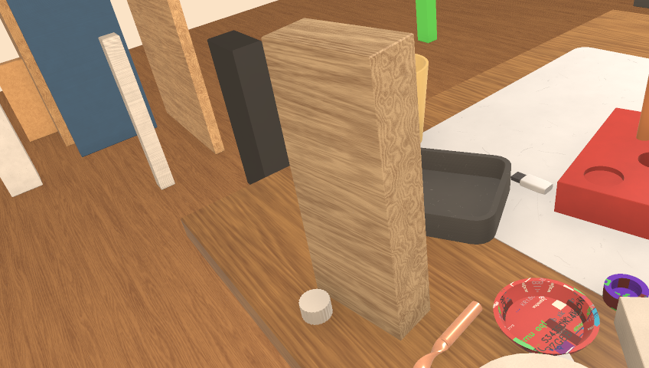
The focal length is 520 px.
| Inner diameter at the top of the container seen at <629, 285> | 2.1 cm |
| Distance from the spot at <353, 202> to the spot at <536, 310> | 17.4 cm |
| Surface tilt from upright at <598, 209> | 0° |
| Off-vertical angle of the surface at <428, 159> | 0° |
